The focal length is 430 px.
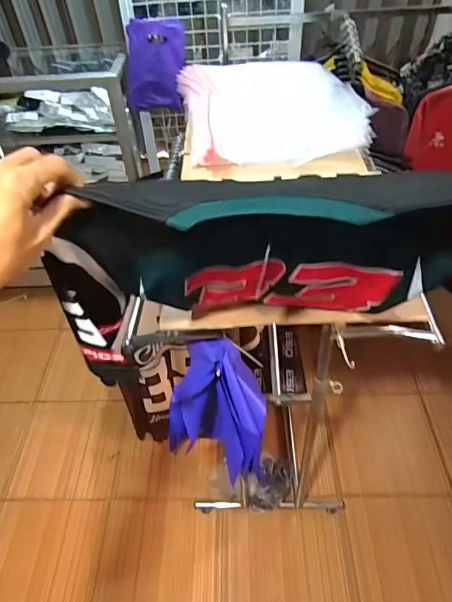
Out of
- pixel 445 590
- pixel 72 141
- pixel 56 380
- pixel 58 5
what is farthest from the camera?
pixel 58 5

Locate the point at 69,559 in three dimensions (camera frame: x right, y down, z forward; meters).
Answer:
(-0.496, 0.819, 1.368)

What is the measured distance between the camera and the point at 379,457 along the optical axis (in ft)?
5.050

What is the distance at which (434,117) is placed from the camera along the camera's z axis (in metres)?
1.411

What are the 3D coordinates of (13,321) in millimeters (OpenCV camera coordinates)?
(-1002, 95, 2036)

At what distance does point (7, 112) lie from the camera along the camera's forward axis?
1.567 meters

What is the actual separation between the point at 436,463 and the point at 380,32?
7.411 feet

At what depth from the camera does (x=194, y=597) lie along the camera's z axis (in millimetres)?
1280

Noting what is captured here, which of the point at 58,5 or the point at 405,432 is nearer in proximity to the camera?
the point at 405,432

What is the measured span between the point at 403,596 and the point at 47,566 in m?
1.091

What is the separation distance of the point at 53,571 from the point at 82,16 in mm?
2597

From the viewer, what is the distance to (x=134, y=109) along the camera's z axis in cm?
160.4

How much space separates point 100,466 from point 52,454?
0.651ft

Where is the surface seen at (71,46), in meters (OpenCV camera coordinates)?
(-0.862, -1.424, 2.408)

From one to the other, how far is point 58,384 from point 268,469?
96.1cm

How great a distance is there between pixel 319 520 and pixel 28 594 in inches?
36.71

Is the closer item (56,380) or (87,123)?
(87,123)

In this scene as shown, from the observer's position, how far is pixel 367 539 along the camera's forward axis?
1.361m

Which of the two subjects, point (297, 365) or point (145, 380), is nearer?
point (145, 380)

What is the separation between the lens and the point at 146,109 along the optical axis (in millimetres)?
1624

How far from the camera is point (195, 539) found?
1385 mm

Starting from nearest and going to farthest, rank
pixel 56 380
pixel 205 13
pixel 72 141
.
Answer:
pixel 205 13
pixel 72 141
pixel 56 380

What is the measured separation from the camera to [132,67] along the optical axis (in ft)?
4.998
